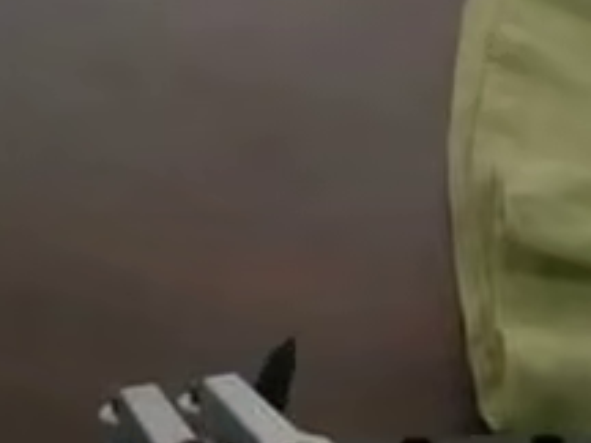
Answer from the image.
(1) Could you check which is nearer to the camera, pixel (233, 94) or pixel (461, 318)?
Solution: pixel (461, 318)
(2) From the camera's point of view, how much farther is pixel (99, 39) than pixel (176, 324)?
Solution: 0.10m
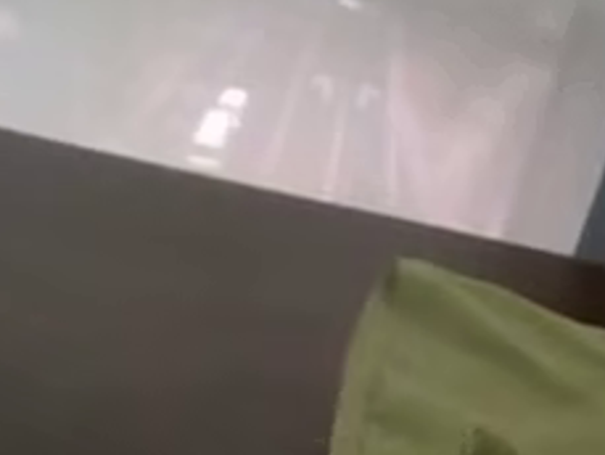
(3) Could you check which is nearer to the camera, pixel (532, 424) or pixel (550, 19)?
Solution: pixel (532, 424)
(4) From the camera's point of view, how much farther is pixel (122, 41) than pixel (249, 371)?
Solution: 0.30m
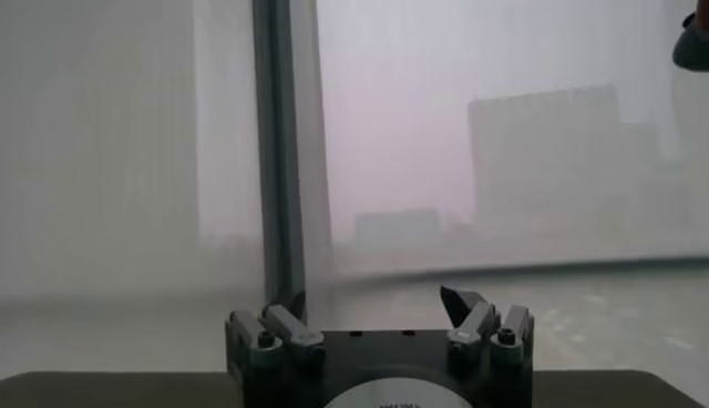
(5) From the camera's point of view, how much farther is pixel (36, 353) than pixel (583, 287)?
Solution: 0.17m
